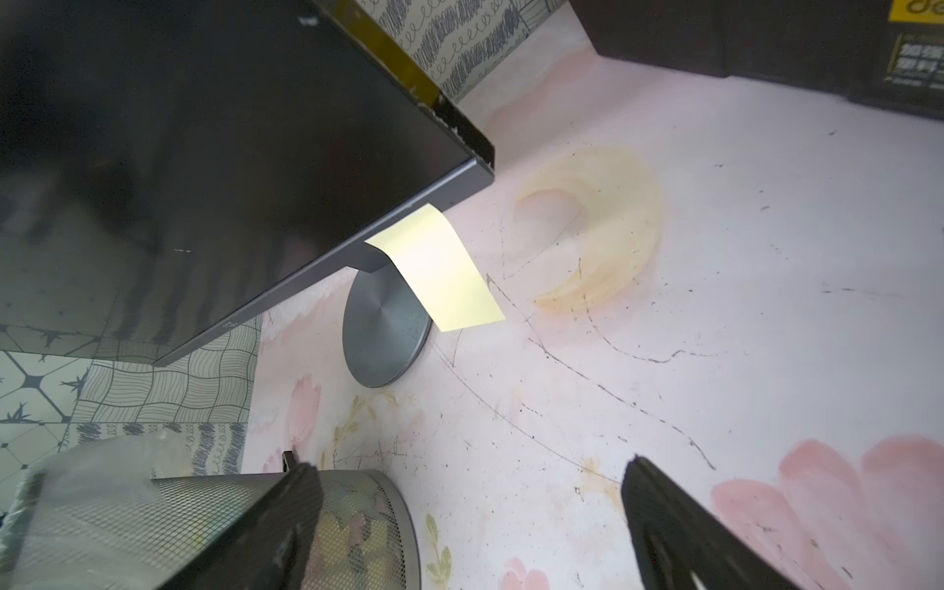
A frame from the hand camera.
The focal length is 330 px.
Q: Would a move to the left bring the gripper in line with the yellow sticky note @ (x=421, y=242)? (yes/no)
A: Yes.
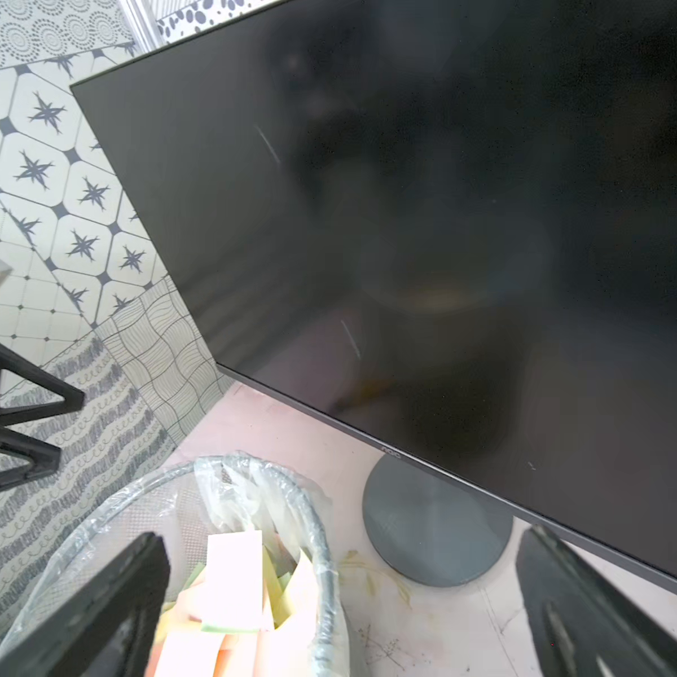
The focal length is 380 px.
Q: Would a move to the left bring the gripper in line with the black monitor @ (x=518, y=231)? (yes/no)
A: No.
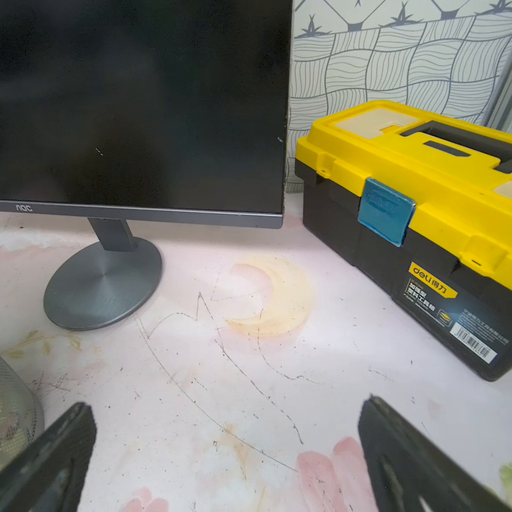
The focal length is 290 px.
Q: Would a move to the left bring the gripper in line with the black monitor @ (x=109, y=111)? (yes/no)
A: Yes.
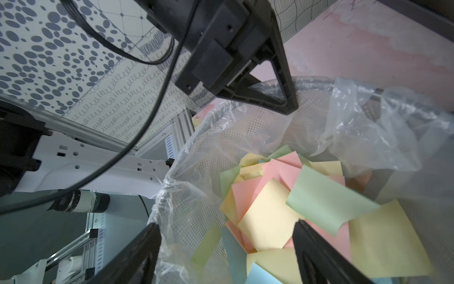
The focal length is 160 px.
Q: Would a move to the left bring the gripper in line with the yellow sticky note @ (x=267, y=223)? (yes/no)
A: No.
